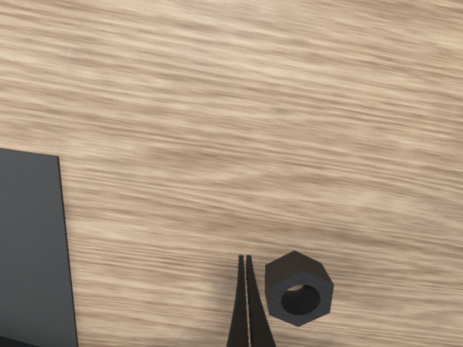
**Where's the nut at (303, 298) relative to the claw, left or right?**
Right

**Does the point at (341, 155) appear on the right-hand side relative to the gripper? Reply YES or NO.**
YES

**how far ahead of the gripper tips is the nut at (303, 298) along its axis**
Around 0.023 m

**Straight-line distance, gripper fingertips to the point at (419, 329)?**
Around 0.166 m

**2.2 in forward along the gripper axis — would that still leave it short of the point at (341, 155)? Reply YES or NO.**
NO

